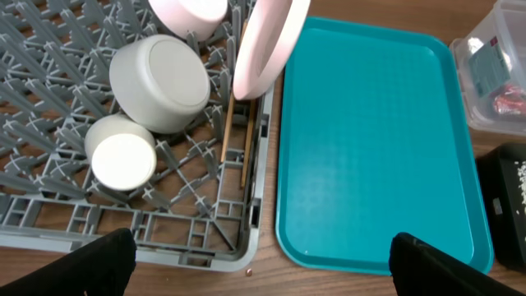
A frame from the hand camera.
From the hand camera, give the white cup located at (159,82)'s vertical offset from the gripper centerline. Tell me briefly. Around 12 mm up, I think.
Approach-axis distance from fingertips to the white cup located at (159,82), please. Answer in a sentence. That'd be 210 mm.
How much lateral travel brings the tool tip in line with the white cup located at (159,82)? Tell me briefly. About 109 mm to the left.
